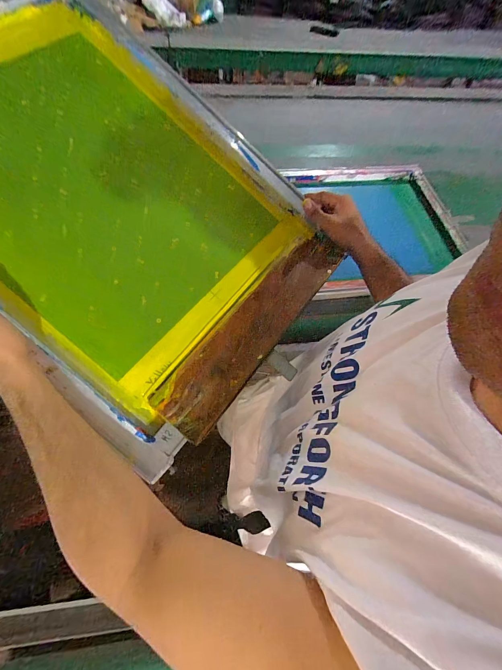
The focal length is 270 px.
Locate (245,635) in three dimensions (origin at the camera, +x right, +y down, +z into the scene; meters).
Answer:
(-0.004, 0.208, 0.189)

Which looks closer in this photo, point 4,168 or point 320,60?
point 4,168

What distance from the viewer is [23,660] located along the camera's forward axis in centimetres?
43.4

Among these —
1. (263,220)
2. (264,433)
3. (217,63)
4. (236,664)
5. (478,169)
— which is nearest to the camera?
(236,664)

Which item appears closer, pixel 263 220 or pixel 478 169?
pixel 263 220

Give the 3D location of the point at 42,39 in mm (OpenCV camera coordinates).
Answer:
(-366, -517, 478)

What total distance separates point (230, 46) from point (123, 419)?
6.339 ft

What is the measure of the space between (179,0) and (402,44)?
124.4cm

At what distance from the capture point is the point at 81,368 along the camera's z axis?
0.389 m

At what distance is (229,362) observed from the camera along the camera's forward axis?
39.7cm

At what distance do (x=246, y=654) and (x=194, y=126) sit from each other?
2.285 feet

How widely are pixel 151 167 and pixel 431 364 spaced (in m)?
0.524

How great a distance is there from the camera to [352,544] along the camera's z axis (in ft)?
0.566

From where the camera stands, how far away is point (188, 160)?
505mm

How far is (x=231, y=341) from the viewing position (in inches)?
16.34

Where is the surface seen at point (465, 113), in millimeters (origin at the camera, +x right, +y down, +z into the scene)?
(921, -950, 1172)

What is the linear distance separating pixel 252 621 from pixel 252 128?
161.5 centimetres

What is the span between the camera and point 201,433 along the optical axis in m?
0.352

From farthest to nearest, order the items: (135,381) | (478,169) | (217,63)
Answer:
(217,63)
(478,169)
(135,381)

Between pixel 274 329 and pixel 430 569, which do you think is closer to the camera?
pixel 430 569

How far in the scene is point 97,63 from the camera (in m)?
0.481

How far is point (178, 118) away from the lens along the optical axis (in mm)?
509

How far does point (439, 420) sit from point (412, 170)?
1130 millimetres
